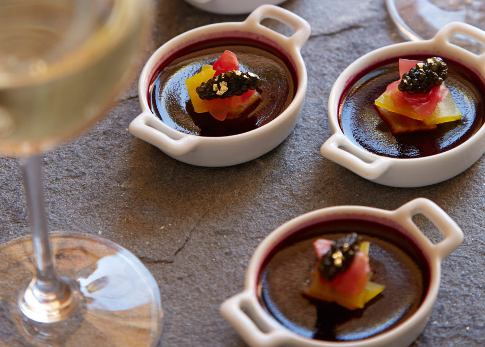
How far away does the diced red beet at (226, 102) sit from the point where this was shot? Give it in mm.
456 millimetres.
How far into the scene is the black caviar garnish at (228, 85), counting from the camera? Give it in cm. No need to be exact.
45 centimetres.
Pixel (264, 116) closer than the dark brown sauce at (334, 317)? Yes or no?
No.
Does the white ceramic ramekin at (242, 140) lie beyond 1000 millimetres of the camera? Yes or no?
No.
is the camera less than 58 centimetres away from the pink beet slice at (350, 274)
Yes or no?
Yes.
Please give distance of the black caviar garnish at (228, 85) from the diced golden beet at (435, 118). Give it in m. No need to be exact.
0.10 metres.
